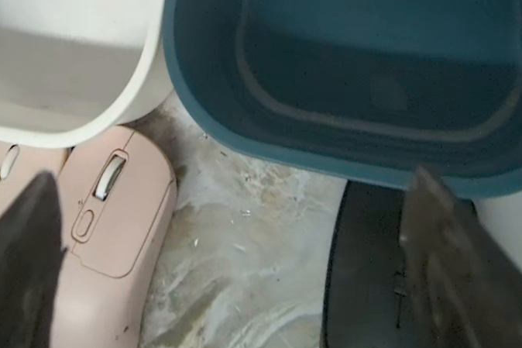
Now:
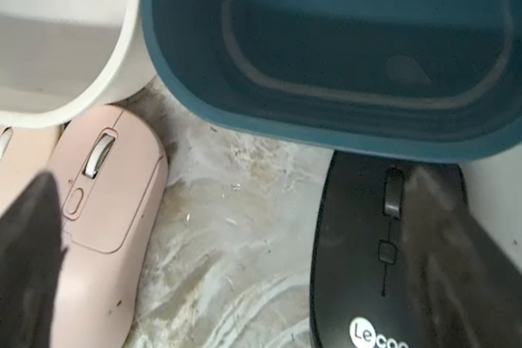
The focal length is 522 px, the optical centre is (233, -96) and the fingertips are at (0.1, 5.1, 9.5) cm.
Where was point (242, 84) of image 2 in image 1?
[256, 109]
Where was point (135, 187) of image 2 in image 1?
[146, 211]
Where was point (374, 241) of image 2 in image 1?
[389, 273]
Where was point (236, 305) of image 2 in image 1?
[244, 334]
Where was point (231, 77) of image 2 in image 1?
[245, 102]
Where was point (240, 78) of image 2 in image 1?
[253, 104]
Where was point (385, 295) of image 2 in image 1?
[400, 327]
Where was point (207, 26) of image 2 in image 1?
[221, 51]
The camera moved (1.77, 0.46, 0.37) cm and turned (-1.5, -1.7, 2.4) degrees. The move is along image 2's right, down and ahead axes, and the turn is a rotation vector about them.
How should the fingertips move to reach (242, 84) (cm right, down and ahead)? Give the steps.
Same point in image 1: (256, 109)
Lens distortion: small
Corrected for the turn = (256, 109) rotated by (1.5, 1.7, -2.4) degrees = (279, 92)
Parallax in x = 279 - 242 = 37 px
Pixels from centre = 279 - 233 = 46 px
Depth = (focal length * move right - pixels from centre * move ahead) / parallax = (522 * 1.77 - 46 * 0.37) / 37 = (923.94 - 17.02) / 37 = 906.92 / 37 = 24.5 cm
Right of the camera: about 0.4 cm
Down from the camera: about 7.9 cm
Offset = (right, down, depth) - fingertips = (0.4, 7.9, 24.5) - (0.1, 5.1, 9.5) = (0.3, 2.8, 15.0) cm
Would closing now pinch that exact spot? no
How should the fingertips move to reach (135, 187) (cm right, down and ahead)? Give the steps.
Same point in image 1: (146, 211)
Lens distortion: small
Corrected for the turn = (146, 211) rotated by (1.5, 1.7, -2.4) degrees = (175, 195)
Parallax in x = 175 - 135 = 40 px
Pixels from centre = 175 - 233 = -58 px
Depth = (focal length * move right - pixels from centre * move ahead) / parallax = (522 * 1.77 - (-58) * 0.37) / 40 = (923.94 - (-21.46)) / 40 = 945.4 / 40 = 23.6 cm
Right of the camera: about -4.4 cm
Down from the camera: about 11.9 cm
Offset = (right, down, depth) - fingertips = (-4.4, 11.9, 23.6) - (0.1, 5.1, 9.5) = (-4.5, 6.8, 14.1) cm
Would closing now pinch that exact spot? no
